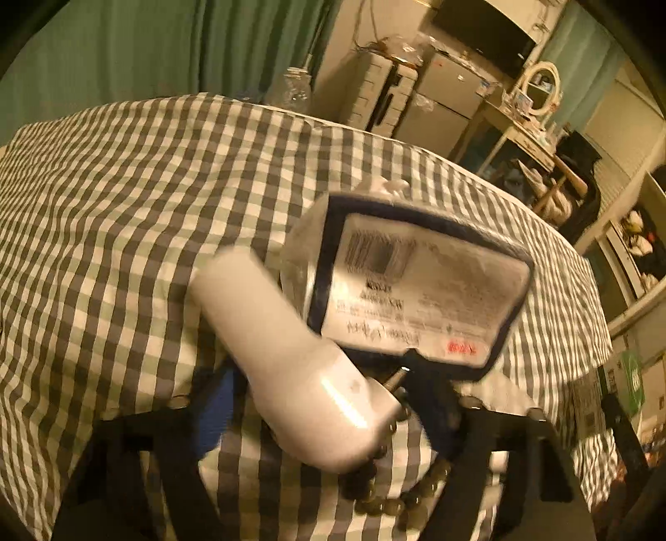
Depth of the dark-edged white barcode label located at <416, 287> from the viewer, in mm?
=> 108 mm
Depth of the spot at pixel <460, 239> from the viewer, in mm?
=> 97 mm
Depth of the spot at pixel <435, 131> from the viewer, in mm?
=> 1198 mm
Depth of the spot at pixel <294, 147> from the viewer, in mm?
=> 186 mm
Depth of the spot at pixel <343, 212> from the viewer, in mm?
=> 95 mm
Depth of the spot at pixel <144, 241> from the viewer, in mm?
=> 120 mm
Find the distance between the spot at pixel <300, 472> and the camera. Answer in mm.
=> 91 mm
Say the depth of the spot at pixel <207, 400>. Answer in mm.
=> 74 mm
